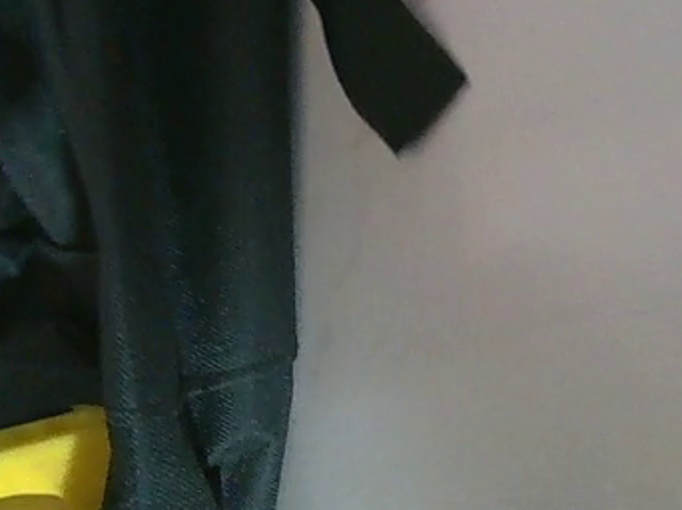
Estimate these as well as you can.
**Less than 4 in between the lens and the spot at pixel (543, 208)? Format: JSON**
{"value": false}

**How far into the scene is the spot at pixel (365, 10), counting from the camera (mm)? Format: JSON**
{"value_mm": 201}

